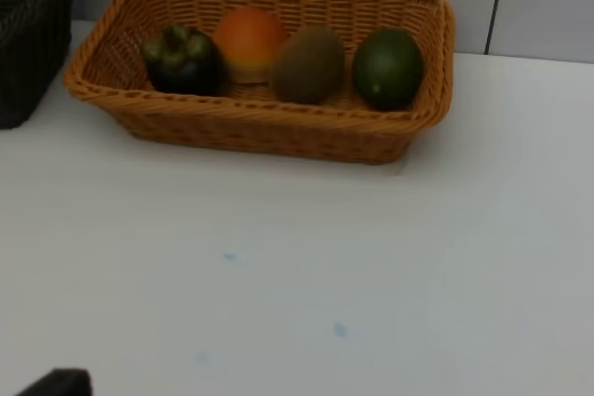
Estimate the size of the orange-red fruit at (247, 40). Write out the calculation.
True size ≈ 6.6 cm
Edges: (231, 77), (262, 9)
Size in pixels = √((262 − 231)² + (77 − 9)²) = 75 px
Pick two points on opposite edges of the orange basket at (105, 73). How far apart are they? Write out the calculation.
True size ≈ 29.6 cm
Edges: (77, 51), (451, 81)
Size in pixels = √((451 − 77)² + (81 − 51)²) = 375 px
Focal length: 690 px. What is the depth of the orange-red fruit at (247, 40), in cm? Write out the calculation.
Distance = focal length × true size ÷ size in pixels = 690 × 6.6 ÷ 75 = 60.7 cm
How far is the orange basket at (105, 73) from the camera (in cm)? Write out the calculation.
Distance = focal length × true size ÷ size in pixels = 690 × 29.6 ÷ 375 = 54.5 cm
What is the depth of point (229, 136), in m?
0.559
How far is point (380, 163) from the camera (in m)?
0.574
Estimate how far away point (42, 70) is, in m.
0.607
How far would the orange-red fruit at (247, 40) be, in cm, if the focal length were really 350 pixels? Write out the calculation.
Distance = focal length × true size ÷ size in pixels = 350 × 6.6 ÷ 75 = 30.8 cm
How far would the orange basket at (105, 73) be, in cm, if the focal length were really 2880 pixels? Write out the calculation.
Distance = focal length × true size ÷ size in pixels = 2880 × 29.6 ÷ 375 = 227.3 cm
